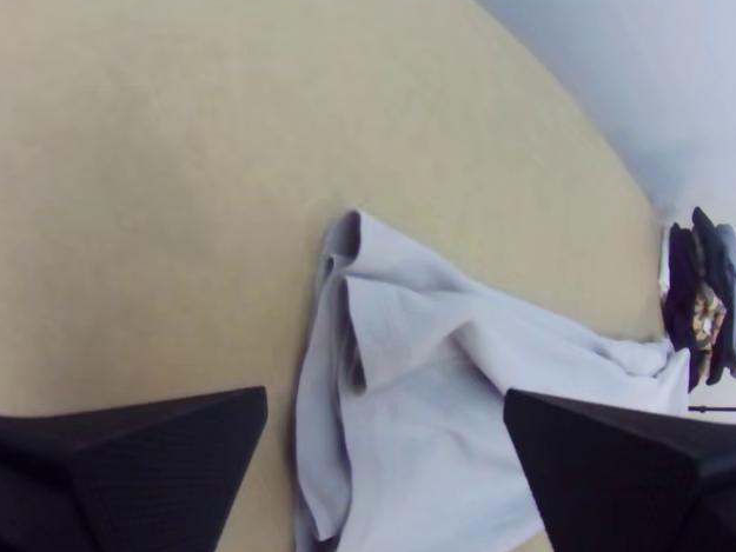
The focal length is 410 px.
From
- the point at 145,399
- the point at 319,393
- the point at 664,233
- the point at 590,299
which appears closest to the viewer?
the point at 145,399

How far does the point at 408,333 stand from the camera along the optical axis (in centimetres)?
19.5

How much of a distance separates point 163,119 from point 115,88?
0.03 m

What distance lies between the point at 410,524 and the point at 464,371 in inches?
3.75

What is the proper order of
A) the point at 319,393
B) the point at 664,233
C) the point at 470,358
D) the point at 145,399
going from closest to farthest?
1. the point at 145,399
2. the point at 319,393
3. the point at 470,358
4. the point at 664,233

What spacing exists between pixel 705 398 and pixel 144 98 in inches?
70.61

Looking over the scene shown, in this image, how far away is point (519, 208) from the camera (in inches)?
11.40

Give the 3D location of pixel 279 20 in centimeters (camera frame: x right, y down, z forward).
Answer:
(-4.7, -13.3, 17.7)

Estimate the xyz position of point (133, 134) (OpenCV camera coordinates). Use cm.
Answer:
(-9.2, -5.6, 13.4)

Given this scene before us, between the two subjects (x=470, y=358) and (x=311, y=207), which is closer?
(x=311, y=207)

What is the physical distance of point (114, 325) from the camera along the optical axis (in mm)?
125

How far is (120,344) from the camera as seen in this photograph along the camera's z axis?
126 mm

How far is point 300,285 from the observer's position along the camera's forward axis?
0.571ft

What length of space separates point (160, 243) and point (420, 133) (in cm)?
15.9

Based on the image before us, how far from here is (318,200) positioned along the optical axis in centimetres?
18.4

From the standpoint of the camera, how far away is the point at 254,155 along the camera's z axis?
16.6 centimetres

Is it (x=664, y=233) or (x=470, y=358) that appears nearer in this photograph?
(x=470, y=358)

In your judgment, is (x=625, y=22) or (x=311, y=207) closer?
(x=311, y=207)

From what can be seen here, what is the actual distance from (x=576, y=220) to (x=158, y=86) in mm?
363

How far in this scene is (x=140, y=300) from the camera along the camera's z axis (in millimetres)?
132

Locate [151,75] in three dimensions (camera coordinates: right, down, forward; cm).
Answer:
(-9.1, -8.5, 13.8)

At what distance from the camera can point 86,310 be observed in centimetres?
11.9

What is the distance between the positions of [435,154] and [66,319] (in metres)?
0.21
